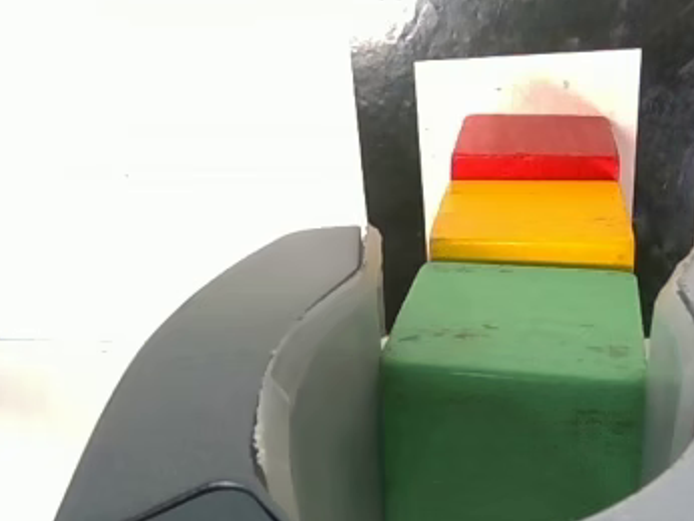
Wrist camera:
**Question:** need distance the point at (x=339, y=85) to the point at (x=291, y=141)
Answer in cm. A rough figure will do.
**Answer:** 2 cm

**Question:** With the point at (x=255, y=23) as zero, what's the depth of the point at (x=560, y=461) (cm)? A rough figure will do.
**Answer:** -11 cm

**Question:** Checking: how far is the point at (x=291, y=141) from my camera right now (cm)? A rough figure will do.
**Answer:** 24 cm

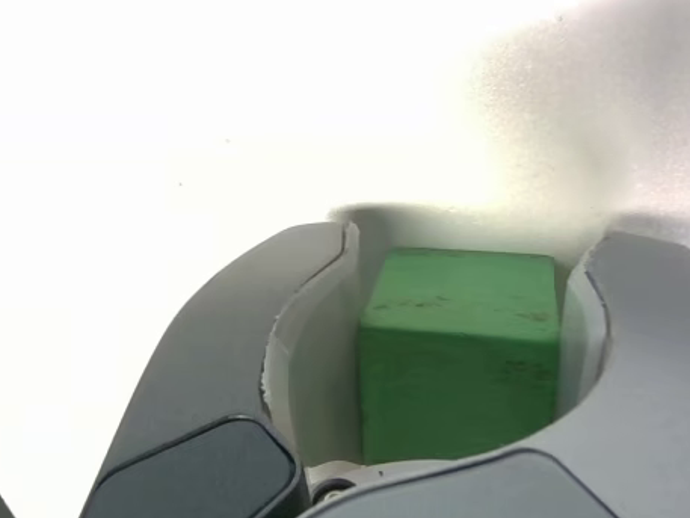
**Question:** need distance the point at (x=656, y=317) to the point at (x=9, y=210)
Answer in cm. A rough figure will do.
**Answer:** 18 cm

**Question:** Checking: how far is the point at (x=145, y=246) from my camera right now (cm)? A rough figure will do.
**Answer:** 18 cm

